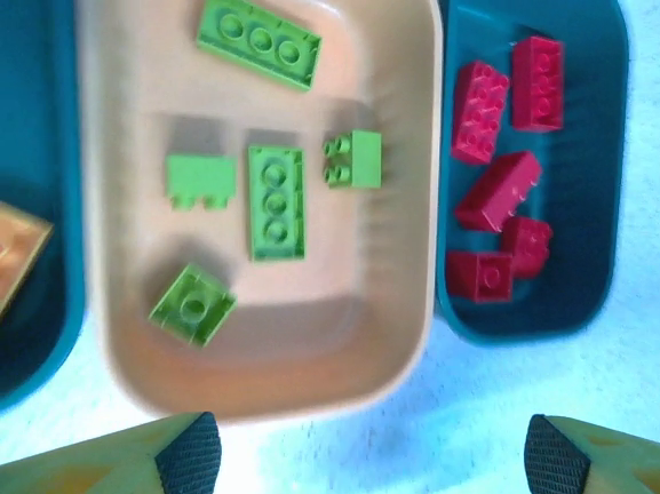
> If the dark teal tray at <575, 197> were picked up and set down at the green brick at <195, 308>, which way would it have moved across the image: left or right?
a. left
b. right
a
> Can you confirm whether the green brick at <195, 308> is wider than 0.01 metres?
a. No
b. Yes
b
> If the dark teal tray at <575, 197> stays put, does the green brick at <195, 308> need a nudge closer to the camera or farther from the camera to meet it?
a. farther
b. closer
a
